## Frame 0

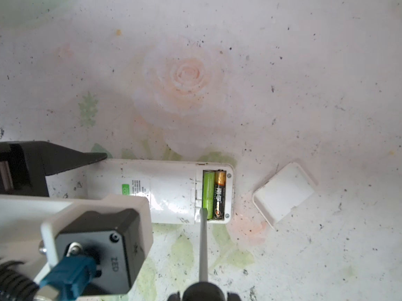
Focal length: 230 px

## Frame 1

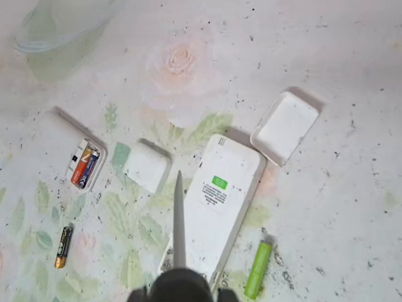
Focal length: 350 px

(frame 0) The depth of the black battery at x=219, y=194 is 21 centimeters.
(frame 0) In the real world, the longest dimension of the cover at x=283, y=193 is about 6 centimeters.
